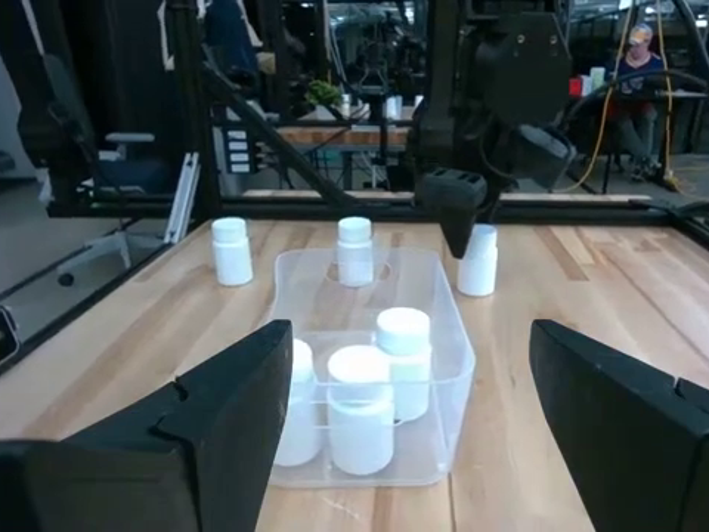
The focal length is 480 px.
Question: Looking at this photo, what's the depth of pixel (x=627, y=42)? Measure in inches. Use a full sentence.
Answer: Pixel (x=627, y=42) lies at roughly 117.1 in from the camera.

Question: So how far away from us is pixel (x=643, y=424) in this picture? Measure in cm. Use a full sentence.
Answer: From the lens, pixel (x=643, y=424) is about 6.7 cm away.

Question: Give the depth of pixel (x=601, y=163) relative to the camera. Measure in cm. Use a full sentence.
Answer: Seen from the camera, pixel (x=601, y=163) lies at a depth of 337.8 cm.

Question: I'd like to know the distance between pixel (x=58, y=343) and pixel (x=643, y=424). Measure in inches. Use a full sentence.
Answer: The straight-line distance between pixel (x=58, y=343) and pixel (x=643, y=424) is 19.3 in.

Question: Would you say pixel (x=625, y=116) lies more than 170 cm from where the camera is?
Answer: yes

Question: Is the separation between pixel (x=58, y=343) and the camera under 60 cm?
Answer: yes

